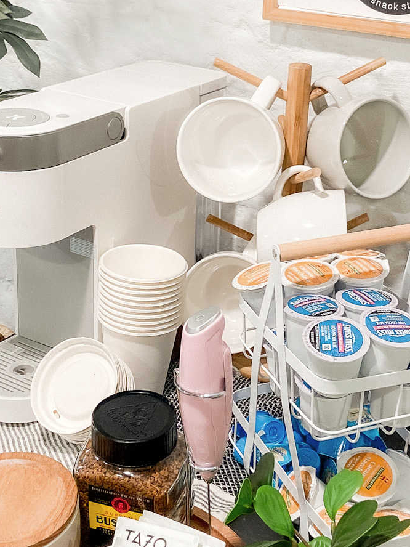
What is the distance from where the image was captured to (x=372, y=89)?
4.37 ft

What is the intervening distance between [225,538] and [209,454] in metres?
0.11

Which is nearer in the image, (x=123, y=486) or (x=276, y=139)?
(x=123, y=486)

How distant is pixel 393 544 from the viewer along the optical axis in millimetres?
864

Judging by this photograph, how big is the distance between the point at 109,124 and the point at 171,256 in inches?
7.8

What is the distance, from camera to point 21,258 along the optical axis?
1.30 m

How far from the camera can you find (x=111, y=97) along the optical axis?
4.14 feet

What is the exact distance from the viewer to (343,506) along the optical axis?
34.4 inches

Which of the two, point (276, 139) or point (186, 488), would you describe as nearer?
point (186, 488)

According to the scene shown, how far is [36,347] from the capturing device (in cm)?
131

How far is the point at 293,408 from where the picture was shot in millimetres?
992

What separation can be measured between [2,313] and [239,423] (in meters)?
1.02

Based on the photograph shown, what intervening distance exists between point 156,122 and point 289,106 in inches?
7.6

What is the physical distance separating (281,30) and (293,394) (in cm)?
62

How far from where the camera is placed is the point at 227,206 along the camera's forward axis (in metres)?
1.54

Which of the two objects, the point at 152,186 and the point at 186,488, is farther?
the point at 152,186

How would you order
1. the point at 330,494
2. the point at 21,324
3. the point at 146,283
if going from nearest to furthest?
the point at 330,494, the point at 146,283, the point at 21,324

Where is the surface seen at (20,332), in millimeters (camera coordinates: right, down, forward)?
(-275, 86, 1337)

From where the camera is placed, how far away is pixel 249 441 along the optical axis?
1.04 metres

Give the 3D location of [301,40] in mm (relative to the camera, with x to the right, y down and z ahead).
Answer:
(152, -365, 1377)

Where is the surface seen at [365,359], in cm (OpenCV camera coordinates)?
(16, 8, 90)

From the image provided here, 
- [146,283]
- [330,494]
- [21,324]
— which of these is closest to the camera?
[330,494]

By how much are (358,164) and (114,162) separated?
0.36 metres
